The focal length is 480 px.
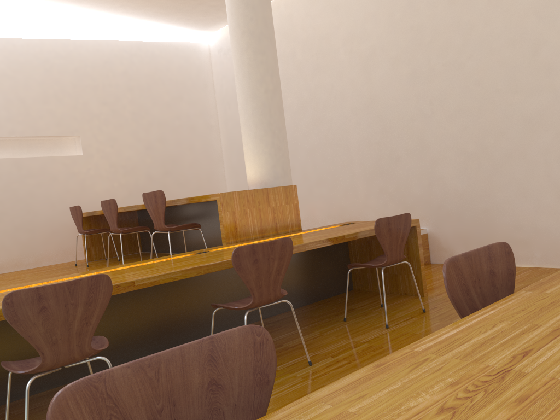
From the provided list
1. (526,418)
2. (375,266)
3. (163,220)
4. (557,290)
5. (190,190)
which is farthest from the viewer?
(190,190)

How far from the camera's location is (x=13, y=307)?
1700 millimetres

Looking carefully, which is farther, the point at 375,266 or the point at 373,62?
the point at 373,62

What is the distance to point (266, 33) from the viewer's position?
4.44 m

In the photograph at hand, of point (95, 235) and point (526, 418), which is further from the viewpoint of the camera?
point (95, 235)

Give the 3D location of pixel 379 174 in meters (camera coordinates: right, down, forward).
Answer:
(1.14, -0.41, 5.56)

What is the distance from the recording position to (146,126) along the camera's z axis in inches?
279

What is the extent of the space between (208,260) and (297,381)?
81cm

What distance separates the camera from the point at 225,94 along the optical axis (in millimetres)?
7691

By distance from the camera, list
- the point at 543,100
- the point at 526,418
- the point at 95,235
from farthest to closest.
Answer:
the point at 95,235 > the point at 543,100 > the point at 526,418

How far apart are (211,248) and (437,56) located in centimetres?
311

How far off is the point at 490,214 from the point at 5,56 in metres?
5.87

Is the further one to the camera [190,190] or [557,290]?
[190,190]

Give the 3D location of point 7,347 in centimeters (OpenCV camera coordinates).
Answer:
(-144, 73, 256)

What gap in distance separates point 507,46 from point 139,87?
4.92 metres

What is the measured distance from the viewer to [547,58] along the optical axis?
13.4 ft

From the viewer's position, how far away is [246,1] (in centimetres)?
439

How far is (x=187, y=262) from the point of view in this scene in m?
2.70

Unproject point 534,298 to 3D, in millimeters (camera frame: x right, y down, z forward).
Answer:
(601, 210, 1145)

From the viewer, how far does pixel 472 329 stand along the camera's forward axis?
977 mm

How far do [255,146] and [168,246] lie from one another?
2056 mm

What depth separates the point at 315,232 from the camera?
3.67 meters

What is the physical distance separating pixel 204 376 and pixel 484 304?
0.91 meters
